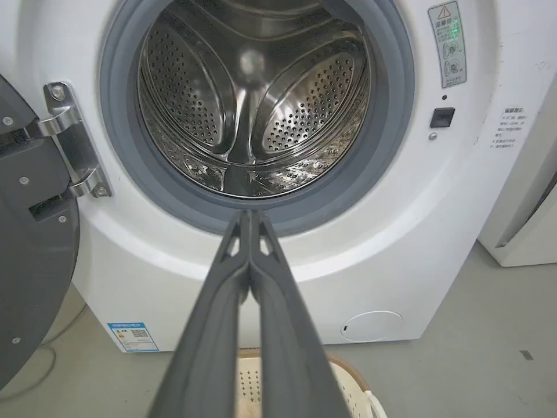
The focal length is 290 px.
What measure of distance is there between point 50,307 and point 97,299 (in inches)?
5.45

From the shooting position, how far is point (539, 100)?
30.2cm

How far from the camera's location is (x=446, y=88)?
0.307 m

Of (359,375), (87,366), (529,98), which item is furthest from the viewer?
(87,366)

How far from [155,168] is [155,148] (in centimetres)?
5.2

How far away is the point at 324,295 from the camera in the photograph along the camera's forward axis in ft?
1.557

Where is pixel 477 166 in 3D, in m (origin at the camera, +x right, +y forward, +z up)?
(0.234, 0.345, 0.050)

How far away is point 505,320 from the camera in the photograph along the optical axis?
2.148ft

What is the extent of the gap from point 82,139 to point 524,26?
46.0 centimetres

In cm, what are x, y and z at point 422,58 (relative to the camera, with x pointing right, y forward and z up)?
(14.4, 28.7, 15.1)

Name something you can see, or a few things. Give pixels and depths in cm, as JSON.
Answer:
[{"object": "drum", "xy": [252, 116], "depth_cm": 63.2}]

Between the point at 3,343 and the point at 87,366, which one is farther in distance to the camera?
the point at 87,366

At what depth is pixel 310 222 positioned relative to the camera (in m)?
0.400

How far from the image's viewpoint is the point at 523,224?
0.710 m

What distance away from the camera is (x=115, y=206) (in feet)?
1.195

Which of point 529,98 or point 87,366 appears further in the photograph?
point 87,366

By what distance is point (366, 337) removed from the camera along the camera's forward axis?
0.574m

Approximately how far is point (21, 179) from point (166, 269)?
0.220 meters
